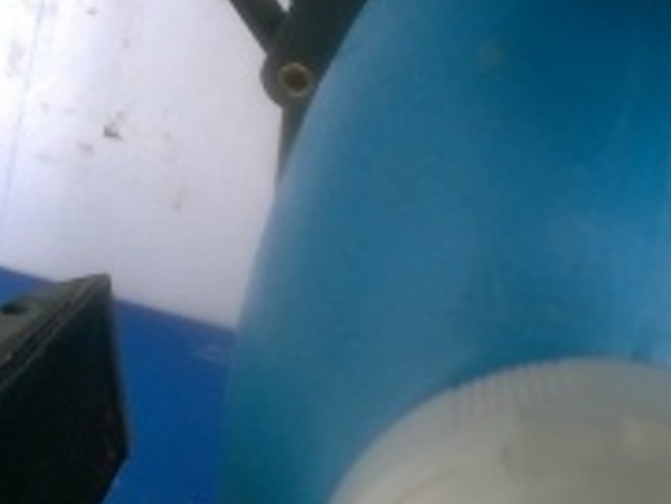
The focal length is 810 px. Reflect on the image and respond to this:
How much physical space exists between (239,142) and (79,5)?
88mm

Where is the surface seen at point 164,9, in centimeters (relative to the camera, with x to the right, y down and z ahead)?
(-7.2, -10.4, 35.3)

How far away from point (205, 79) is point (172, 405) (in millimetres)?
143

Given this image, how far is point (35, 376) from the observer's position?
0.308ft

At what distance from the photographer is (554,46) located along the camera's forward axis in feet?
0.21

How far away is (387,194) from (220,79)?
31.3 cm

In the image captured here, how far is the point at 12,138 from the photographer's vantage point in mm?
374

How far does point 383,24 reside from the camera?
0.07m

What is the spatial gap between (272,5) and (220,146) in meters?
0.27

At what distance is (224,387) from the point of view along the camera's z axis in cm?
33.1

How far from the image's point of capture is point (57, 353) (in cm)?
9.9

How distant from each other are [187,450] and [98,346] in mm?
182

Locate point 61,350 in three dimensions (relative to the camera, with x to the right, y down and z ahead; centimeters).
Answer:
(-3.3, 1.2, 10.0)

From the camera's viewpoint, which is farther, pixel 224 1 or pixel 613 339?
pixel 224 1

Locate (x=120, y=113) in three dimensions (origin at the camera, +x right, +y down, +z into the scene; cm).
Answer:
(-9.4, -6.2, 36.6)

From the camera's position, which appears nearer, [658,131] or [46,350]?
[658,131]

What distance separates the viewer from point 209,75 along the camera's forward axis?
35.9cm

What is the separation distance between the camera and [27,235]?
0.39m

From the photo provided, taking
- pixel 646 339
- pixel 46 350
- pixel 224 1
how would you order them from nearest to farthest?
pixel 646 339 → pixel 46 350 → pixel 224 1

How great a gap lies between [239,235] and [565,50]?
0.32 metres

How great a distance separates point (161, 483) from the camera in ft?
0.85

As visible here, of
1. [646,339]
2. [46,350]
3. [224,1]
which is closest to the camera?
[646,339]

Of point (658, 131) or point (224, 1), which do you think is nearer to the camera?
point (658, 131)
